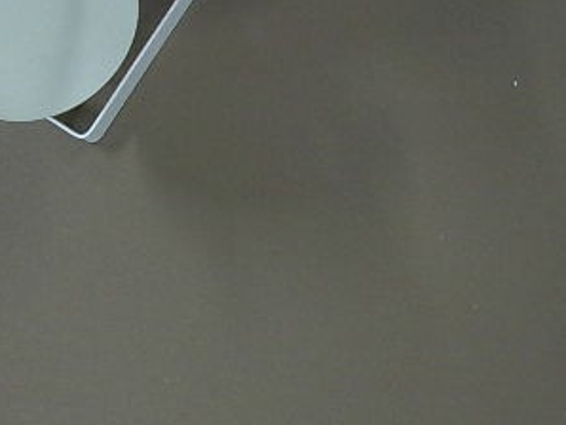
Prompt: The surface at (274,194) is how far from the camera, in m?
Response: 0.388 meters

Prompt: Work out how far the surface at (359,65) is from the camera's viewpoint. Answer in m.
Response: 0.387 meters

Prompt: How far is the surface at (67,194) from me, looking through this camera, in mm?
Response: 401 millimeters

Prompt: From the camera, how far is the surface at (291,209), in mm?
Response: 387 millimeters

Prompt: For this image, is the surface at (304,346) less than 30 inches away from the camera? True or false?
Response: true

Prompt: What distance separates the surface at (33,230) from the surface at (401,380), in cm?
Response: 17.5 centimeters

